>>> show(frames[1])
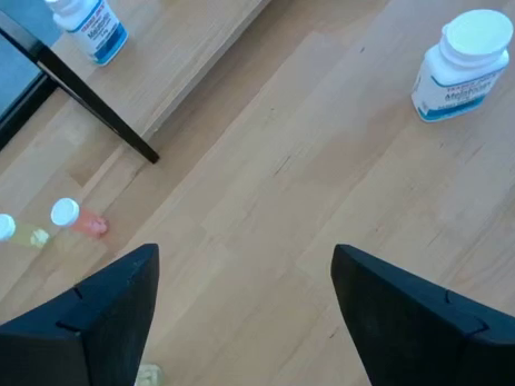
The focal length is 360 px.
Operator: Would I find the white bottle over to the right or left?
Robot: right
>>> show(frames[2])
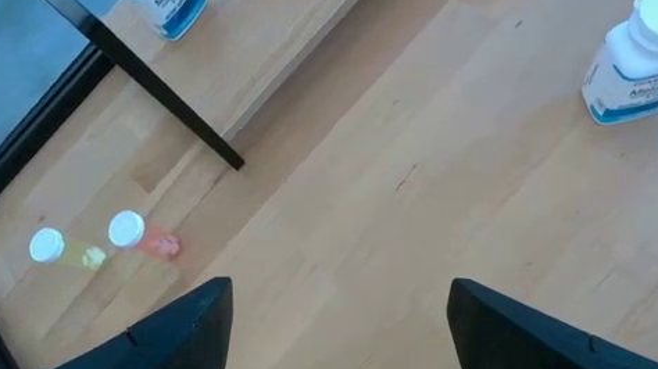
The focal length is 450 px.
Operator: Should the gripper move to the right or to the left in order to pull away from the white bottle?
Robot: left
